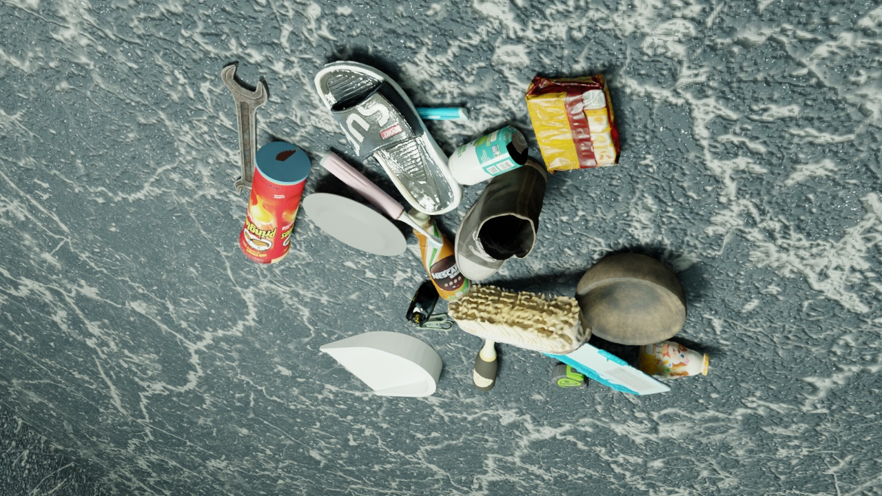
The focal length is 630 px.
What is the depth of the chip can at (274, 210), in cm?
101.8
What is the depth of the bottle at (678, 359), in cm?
104.8
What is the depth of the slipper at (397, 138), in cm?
84.9
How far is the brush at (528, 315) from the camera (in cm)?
100.5
